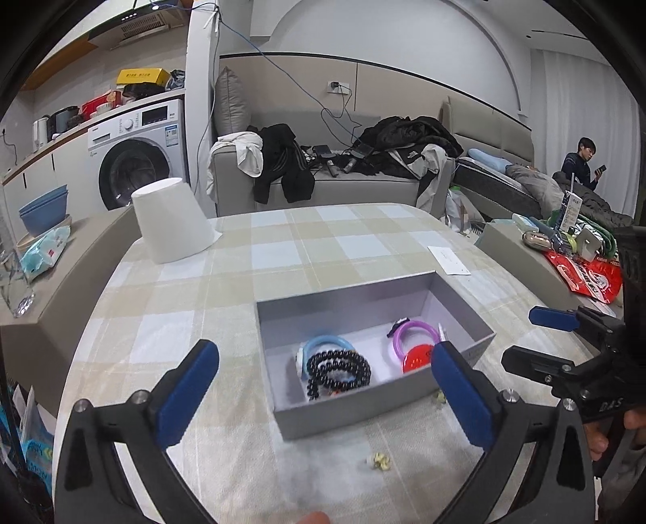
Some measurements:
Prompt: Can you tell how far the point at <514, 267> is from the camera, in centimeters? A rough figure will do.
Response: about 37 centimeters

Prompt: Which lies at a shorter distance from the camera: the point at <428, 108> or the point at <354, 297>?
Response: the point at <354, 297>

Prompt: Estimate the camera's range to the point at <245, 146>. Report lengths in centimeters. A rough figure will do.
Response: about 93 centimeters

Prompt: Tell me the distance between the camera and the point at <220, 146>. Report lengths in centimeters. A rough figure will do.
Response: about 94 centimeters

Prompt: Let me know the depth of the point at <118, 188>. Report lengths in centimeters. A rough figure will do.
Response: about 95 centimeters

